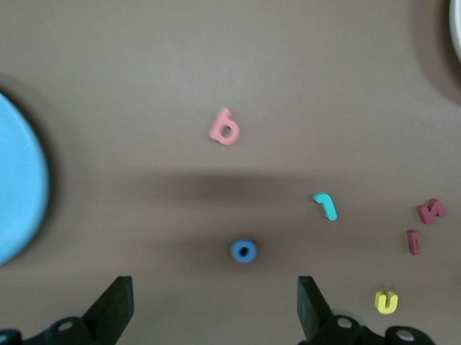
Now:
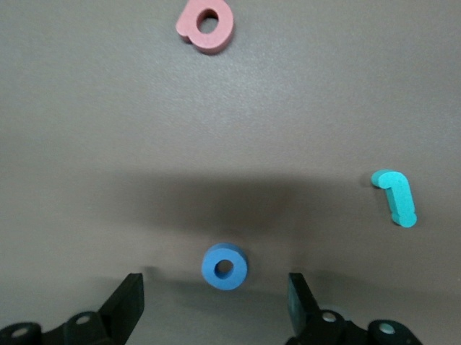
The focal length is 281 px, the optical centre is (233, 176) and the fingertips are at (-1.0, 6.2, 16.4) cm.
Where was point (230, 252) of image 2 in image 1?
[246, 243]
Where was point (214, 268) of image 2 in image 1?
[238, 252]
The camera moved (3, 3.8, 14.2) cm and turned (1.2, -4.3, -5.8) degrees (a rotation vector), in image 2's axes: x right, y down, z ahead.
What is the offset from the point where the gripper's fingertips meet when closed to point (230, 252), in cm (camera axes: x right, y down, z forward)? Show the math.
In image 1: (246, 243)
Lens distortion: small
With the camera's turn undone = (246, 243) rotated by (-1.2, 4.3, 5.8) degrees = (260, 252)
Shift in x = 260 - 230 = 30 px
Pixels from centre = 260 - 233 = 27 px
Depth = (focal length * move right - pixels from centre * move ahead) / shift = (281 * 3 - 27 * 14.2) / 30 = (843 - 383.4) / 30 = 459.6 / 30 = 15.3 cm
Right of the camera = (x - centre x) * depth / focal length = (230 - 233) * 15.3 / 281 = -0.2 cm
Down from the camera = (y - centre y) * depth / focal length = (252 - 176) * 15.3 / 281 = 4.1 cm
Offset = (right, down, depth) - fingertips = (-0.2, 4.1, 15.3) - (-1.0, 6.2, 16.4) = (0.8, -2.1, -1.1) cm
Would the fingertips close on that exact spot? no
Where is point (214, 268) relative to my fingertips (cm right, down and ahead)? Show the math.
In image 1: (238, 252)
Lens distortion: small
With the camera's turn undone = (238, 252) rotated by (-1.2, 4.3, 5.8) degrees = (251, 260)
Shift in x = 251 - 214 = 37 px
Pixels from centre = 251 - 233 = 18 px
Depth = (focal length * move right - pixels from centre * move ahead) / shift = (281 * 3 - 18 * 14.2) / 37 = (843 - 255.6) / 37 = 587.4 / 37 = 15.9 cm
Right of the camera = (x - centre x) * depth / focal length = (214 - 233) * 15.9 / 281 = -1.1 cm
Down from the camera = (y - centre y) * depth / focal length = (268 - 176) * 15.9 / 281 = 5.2 cm
Offset = (right, down, depth) - fingertips = (-1.1, 5.2, 15.9) - (-1.0, 6.2, 16.4) = (-0.1, -1.0, -0.5) cm
Would the fingertips close on that exact spot? maybe
